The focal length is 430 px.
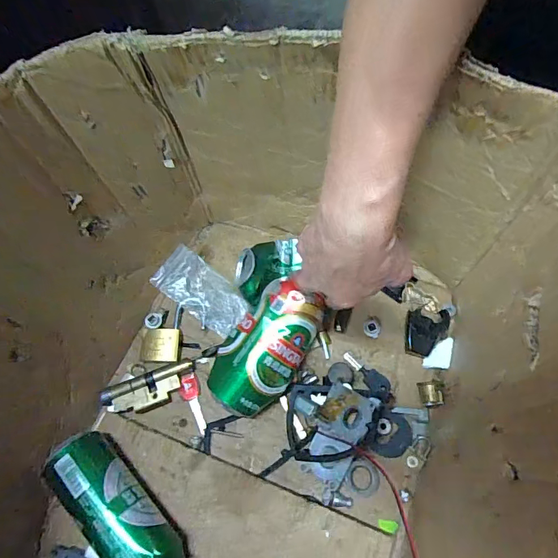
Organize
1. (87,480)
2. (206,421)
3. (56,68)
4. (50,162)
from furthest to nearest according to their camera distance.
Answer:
1. (206,421)
2. (87,480)
3. (50,162)
4. (56,68)

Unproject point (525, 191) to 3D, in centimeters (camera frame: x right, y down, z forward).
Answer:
(19.8, -7.0, 34.3)

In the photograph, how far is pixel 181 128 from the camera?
430 mm

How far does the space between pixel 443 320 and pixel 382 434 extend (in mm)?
150

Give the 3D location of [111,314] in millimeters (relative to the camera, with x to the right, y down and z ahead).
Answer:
(-205, 43, 522)

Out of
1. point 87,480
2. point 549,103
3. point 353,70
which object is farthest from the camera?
point 87,480

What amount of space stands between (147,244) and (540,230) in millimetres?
424

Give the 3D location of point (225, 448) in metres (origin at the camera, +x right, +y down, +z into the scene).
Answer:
(-0.062, 0.197, 0.496)

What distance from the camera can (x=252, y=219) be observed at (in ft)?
1.968

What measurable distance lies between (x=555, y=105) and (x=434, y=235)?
208 mm

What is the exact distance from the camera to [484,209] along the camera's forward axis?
1.288 feet

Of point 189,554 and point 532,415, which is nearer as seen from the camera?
point 532,415

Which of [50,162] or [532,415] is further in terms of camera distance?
[50,162]

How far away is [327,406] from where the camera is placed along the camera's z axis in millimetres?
470

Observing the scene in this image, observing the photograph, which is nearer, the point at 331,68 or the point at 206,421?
the point at 331,68

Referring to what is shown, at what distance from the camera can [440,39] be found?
23.2 centimetres

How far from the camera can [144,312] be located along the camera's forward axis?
56.8 cm

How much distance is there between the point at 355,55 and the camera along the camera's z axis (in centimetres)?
24.3

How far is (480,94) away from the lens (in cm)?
29.2

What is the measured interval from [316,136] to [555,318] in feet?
0.856

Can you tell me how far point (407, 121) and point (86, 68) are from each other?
0.829 feet

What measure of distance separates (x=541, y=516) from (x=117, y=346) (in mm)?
471

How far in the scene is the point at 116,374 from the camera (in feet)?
1.757
